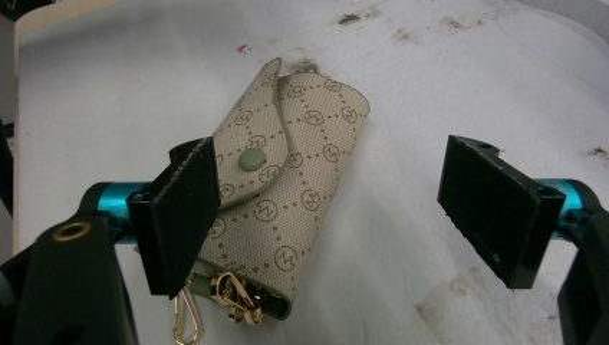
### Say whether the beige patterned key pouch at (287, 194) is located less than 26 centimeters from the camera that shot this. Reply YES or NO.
YES

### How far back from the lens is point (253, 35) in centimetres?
Approx. 22.2 centimeters

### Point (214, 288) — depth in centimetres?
Approx. 11.2 centimeters

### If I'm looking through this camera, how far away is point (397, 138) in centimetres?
Approx. 15.9 centimeters

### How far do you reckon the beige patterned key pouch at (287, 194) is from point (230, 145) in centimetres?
Approx. 3.3 centimeters

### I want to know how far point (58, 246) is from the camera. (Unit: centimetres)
Approx. 6.3 centimeters

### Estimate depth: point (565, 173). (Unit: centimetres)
Approx. 14.0 centimeters

